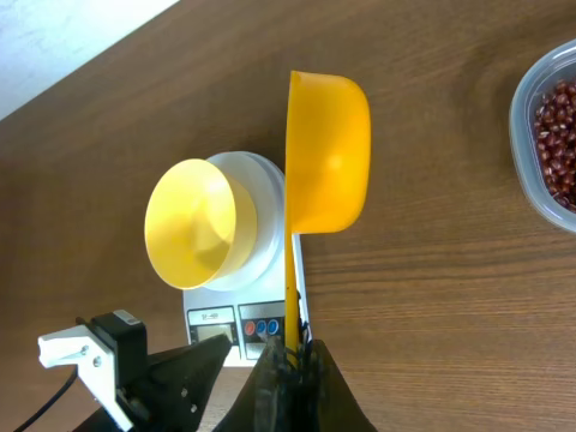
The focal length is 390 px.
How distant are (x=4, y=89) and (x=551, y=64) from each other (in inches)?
33.49

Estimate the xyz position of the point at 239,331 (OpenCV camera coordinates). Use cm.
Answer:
(-4.9, 11.7, 39.6)

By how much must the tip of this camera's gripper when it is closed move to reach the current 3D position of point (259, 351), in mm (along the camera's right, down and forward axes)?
(-31, 97, 288)

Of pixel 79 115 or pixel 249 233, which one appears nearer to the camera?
pixel 249 233

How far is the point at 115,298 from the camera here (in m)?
0.545

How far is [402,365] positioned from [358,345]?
0.137 feet

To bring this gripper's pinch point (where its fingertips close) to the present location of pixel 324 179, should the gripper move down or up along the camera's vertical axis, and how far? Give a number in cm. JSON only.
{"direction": "up", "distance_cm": 4.5}

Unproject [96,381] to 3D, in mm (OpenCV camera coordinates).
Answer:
(-131, 113, 271)

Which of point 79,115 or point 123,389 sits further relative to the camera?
point 79,115

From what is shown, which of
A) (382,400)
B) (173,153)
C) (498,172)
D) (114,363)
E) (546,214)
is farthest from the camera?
(173,153)

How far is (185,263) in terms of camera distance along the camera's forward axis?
397 millimetres

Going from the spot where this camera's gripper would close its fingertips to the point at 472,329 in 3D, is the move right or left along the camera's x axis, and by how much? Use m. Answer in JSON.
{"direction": "right", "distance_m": 0.139}

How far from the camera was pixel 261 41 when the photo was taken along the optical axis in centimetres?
45.4

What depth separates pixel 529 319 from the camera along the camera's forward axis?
275 millimetres

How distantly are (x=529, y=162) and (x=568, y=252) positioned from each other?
90 millimetres

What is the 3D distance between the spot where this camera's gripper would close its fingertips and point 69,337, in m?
0.238

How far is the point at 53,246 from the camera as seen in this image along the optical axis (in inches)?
25.75

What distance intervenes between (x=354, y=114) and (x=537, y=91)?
0.191m

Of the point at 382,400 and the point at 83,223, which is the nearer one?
the point at 382,400

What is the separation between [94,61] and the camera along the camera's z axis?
652mm

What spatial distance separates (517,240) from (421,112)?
13.4cm

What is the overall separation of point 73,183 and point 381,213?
1.719 ft

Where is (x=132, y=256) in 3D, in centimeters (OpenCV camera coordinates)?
(-21.0, 5.4, 53.5)

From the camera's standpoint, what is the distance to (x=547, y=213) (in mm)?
218

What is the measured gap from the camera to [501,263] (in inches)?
11.41

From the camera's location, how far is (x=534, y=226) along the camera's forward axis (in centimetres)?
28.0

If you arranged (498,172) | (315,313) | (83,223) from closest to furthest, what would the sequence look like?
1. (498,172)
2. (315,313)
3. (83,223)
